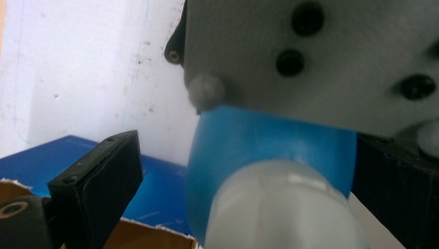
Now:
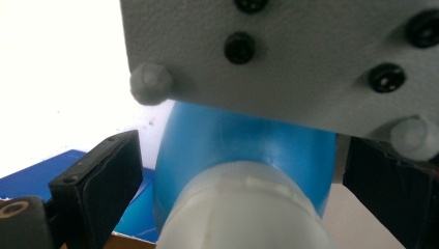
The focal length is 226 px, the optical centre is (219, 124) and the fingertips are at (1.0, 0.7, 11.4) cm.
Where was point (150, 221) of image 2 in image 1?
[150, 205]
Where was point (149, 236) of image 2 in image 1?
[150, 220]
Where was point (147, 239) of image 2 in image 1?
[148, 223]
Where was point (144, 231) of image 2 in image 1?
[144, 216]
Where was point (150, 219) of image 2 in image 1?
[150, 204]
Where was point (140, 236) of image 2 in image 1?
[140, 219]
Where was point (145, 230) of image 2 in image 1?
[145, 215]
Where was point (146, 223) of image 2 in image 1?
[146, 207]
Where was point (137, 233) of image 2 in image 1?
[136, 217]
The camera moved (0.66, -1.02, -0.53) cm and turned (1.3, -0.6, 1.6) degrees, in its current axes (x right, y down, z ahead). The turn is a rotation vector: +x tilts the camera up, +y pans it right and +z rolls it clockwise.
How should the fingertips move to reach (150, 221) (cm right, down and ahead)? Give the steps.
In image 1: (150, 205)
Lens distortion: small
With the camera's turn undone = (150, 205) rotated by (-1.3, 0.6, -1.6) degrees = (154, 212)
Disparity in y = 212 − 221 = -9 px, too small to triangulate
Depth by eye ≈ 26.0 cm
Right of the camera = (x − centre x) × depth ÷ focal length = (150 − 219) × 26.0 ÷ 226 = -7.9 cm
Down from the camera = (y − centre y) × depth ÷ focal length = (221 − 124) × 26.0 ÷ 226 = 11.2 cm
Offset = (right, down, depth) − fingertips = (-7.9, 11.2, 26.0) − (1.0, 0.7, 11.4) = (-8.9, 10.5, 14.6) cm
Between the fingers? no
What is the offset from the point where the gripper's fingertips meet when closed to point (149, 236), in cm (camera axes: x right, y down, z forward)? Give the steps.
In image 1: (150, 220)
Lens distortion: small
With the camera's turn undone = (150, 220) rotated by (-1.3, 0.6, -1.6) degrees = (155, 228)
Disparity in y = 228 − 236 = -8 px, too small to triangulate
Depth by eye ≈ 24.0 cm
Right of the camera = (x − centre x) × depth ÷ focal length = (149 − 219) × 24.0 ÷ 226 = -7.4 cm
Down from the camera = (y − centre y) × depth ÷ focal length = (236 − 124) × 24.0 ÷ 226 = 11.9 cm
Offset = (right, down, depth) − fingertips = (-7.4, 11.9, 24.0) − (1.0, 0.7, 11.4) = (-8.4, 11.2, 12.6) cm
Between the fingers? no
